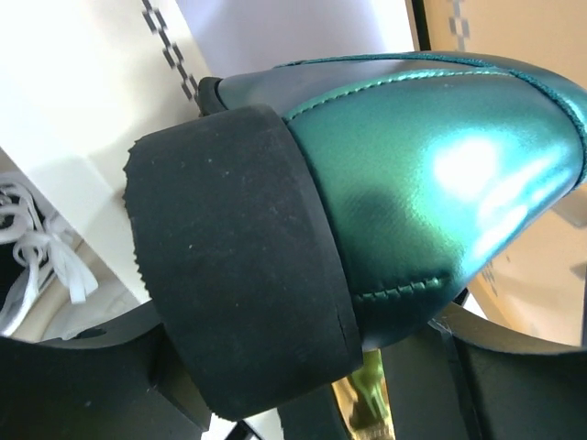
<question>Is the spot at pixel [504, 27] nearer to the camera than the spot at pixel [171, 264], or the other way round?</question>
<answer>The spot at pixel [171, 264].</answer>
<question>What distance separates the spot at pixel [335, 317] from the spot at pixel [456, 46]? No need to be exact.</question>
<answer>29 centimetres.</answer>
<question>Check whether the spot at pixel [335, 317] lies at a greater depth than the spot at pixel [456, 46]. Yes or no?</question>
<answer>No.</answer>
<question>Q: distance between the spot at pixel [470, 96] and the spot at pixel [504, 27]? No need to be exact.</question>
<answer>19 centimetres.</answer>
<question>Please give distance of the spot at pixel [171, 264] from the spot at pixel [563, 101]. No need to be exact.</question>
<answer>9 centimetres.</answer>
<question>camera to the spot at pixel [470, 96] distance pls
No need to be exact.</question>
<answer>8 centimetres.</answer>
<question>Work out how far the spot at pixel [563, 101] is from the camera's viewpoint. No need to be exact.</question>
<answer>8 centimetres.</answer>
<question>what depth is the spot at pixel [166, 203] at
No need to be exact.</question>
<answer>7 centimetres.</answer>
